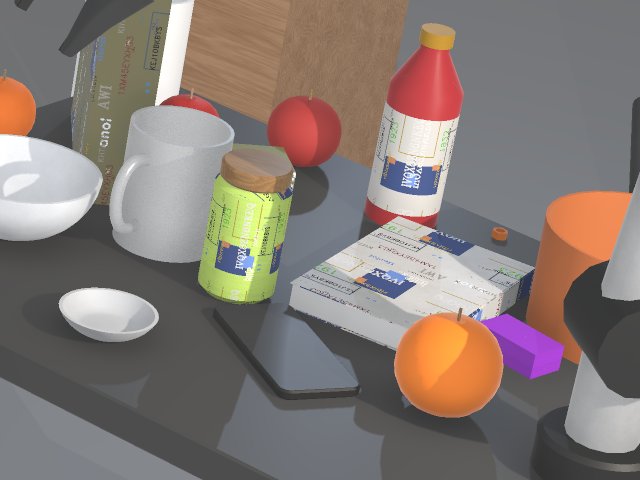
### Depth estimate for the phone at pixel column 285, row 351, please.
225 cm

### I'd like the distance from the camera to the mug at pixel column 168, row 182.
236 cm

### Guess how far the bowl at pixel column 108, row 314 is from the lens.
227 cm

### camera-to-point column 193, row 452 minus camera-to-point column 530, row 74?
-333 cm

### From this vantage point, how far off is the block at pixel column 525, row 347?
231 cm

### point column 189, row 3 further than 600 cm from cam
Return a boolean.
false

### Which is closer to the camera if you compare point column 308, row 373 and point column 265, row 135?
point column 308, row 373

